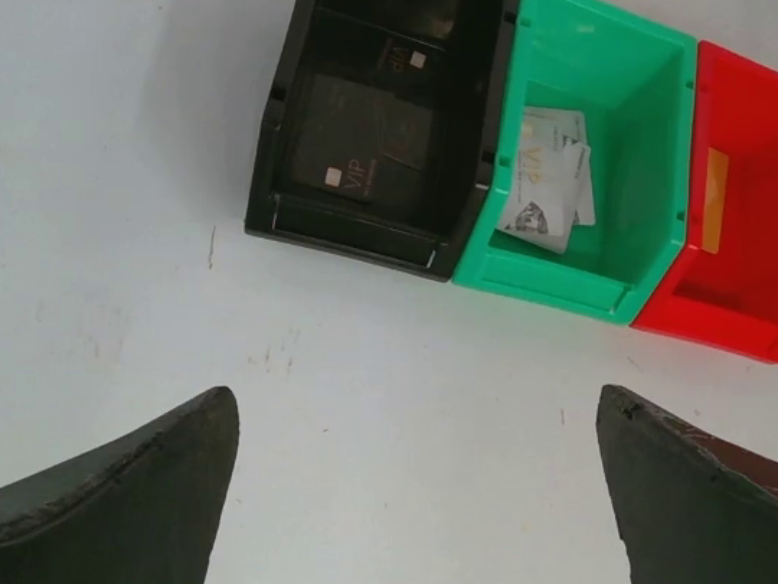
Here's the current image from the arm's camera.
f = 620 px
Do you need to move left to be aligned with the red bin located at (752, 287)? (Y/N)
N.
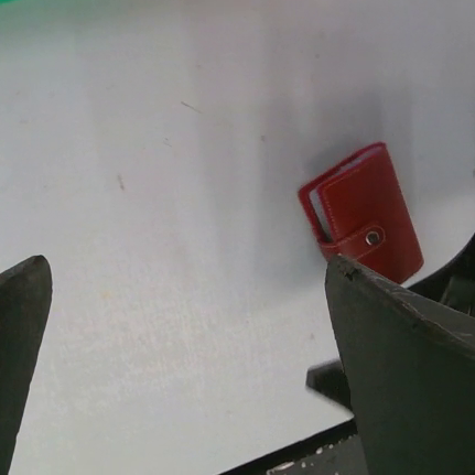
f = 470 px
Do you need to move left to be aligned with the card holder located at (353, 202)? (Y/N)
N.
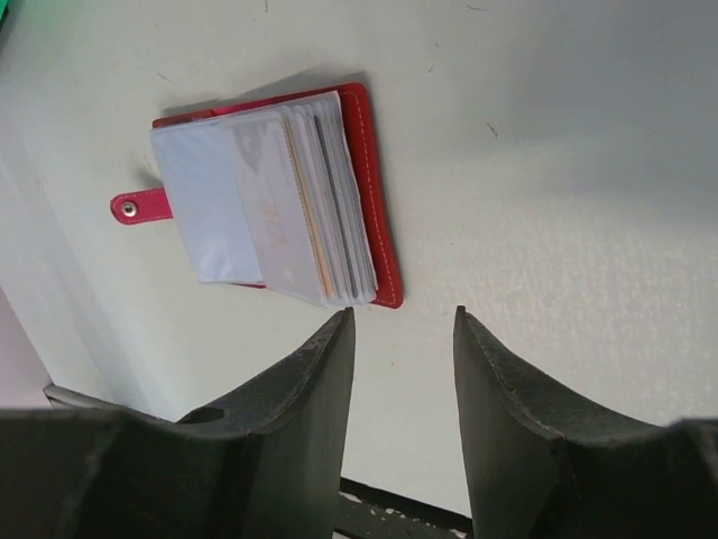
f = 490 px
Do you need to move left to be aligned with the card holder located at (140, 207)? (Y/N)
Y.
